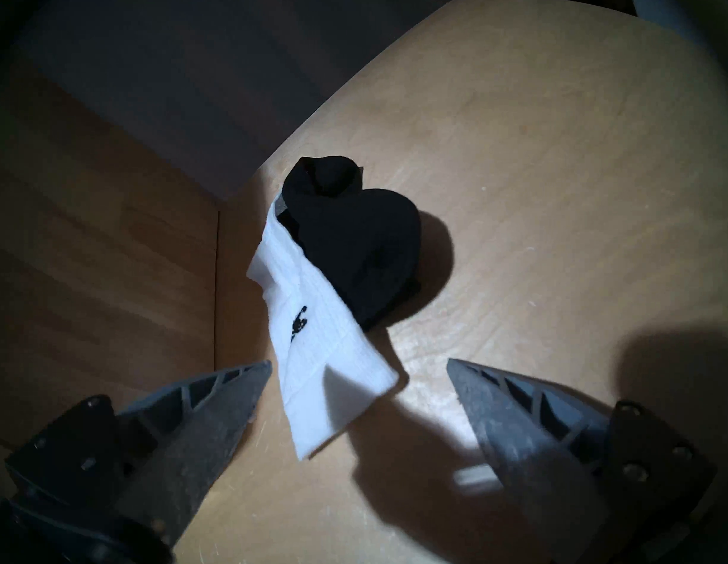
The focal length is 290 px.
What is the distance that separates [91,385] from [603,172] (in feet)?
0.948

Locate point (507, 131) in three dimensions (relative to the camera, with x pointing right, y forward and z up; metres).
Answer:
(0.084, 0.159, 0.088)

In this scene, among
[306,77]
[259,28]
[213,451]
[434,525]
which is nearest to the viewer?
[213,451]

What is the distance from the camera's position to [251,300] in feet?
0.786

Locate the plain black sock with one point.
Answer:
(355, 247)

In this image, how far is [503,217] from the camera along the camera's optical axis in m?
0.137

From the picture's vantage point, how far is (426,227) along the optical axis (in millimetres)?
163

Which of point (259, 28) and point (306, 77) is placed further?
point (306, 77)

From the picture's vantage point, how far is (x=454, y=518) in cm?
9.3

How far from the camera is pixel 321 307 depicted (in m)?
0.154

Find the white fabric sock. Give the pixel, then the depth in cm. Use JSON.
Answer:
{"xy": [315, 338], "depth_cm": 15.3}

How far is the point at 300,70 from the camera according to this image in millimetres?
723

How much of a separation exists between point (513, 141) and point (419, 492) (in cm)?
18.1

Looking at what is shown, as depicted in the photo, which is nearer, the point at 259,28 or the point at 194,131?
the point at 259,28

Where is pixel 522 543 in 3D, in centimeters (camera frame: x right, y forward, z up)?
(5.3, 7.7, -8.7)

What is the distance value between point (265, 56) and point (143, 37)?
324mm

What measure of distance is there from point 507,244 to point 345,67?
2.803ft

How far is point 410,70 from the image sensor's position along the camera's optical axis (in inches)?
10.31

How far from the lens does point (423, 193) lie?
17.6cm
